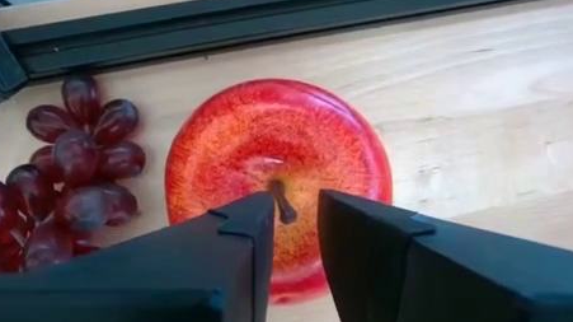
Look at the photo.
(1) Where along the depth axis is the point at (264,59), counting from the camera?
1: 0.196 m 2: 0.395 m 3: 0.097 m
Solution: 1
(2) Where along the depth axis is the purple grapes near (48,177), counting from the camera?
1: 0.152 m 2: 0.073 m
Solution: 1
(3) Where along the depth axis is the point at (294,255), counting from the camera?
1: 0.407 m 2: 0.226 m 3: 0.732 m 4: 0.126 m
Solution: 4
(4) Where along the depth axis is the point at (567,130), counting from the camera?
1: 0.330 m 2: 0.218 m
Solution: 2
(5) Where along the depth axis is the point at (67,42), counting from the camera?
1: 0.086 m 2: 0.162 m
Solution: 2
